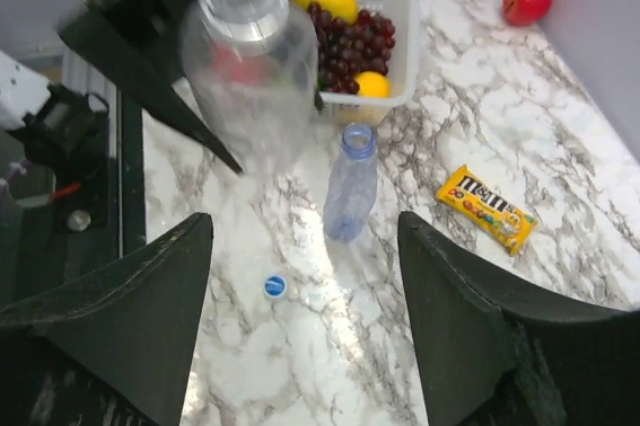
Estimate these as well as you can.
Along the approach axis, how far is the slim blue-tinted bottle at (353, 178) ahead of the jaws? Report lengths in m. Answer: 0.20 m.
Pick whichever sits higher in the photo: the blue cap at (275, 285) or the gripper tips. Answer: The gripper tips.
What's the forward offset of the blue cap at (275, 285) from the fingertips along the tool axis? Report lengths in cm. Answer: 15 cm.
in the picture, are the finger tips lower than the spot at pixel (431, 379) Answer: No.
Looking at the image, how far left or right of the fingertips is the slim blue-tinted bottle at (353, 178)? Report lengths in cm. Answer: 4 cm to the right.
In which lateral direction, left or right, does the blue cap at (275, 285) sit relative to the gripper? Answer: Left.
